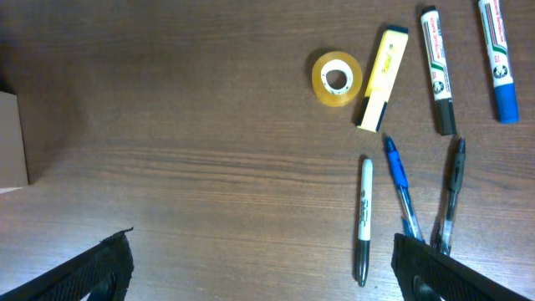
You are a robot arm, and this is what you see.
(1) From this photo, how wide is the tape roll?
Solution: approx. 53 millimetres
